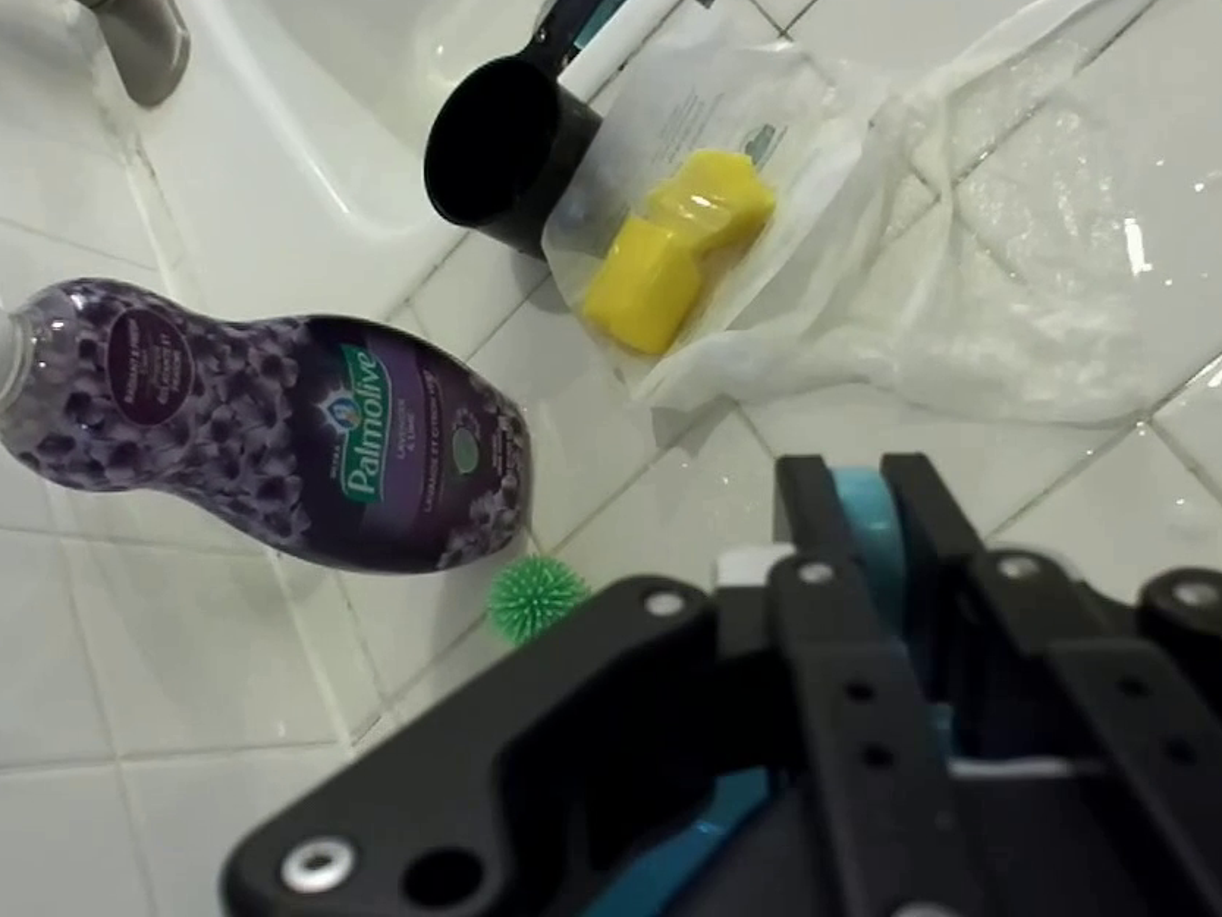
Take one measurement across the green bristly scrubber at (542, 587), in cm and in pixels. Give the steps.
Actual size ~ 3.8 cm
Edge pixels: (492, 621), (570, 569)
Size in the image = sqrt((570 - 492)**2 + (621 - 569)**2) = 94 px
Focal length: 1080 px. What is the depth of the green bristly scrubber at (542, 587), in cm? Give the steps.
Distance = focal length * actual size / size in the image = 1080 * 3.8 / 94 = 43.7 cm
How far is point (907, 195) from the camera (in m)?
0.413
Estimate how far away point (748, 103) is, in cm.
45.9
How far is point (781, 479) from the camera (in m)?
0.162
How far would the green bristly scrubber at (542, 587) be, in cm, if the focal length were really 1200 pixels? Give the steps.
Distance = focal length * actual size / size in the image = 1200 * 3.8 / 94 = 48.5 cm
